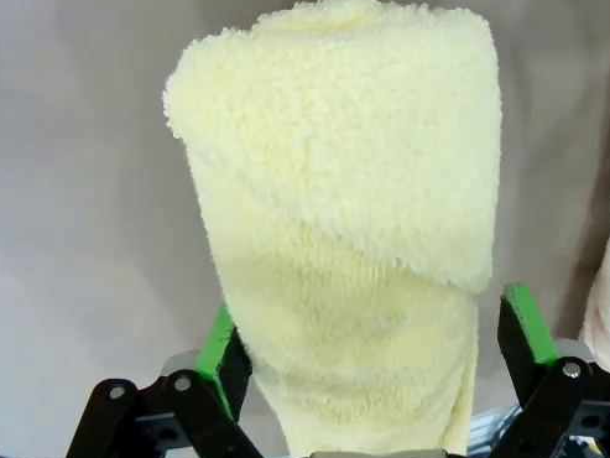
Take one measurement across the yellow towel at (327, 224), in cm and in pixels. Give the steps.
Real span ~ 6.6 cm
Edges: (206, 227), (493, 221)
Apparent span = sqrt((493 - 206)**2 + (227 - 221)**2) = 287 px
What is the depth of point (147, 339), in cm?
17.8
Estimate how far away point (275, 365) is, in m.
0.11
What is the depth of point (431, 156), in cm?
8.5
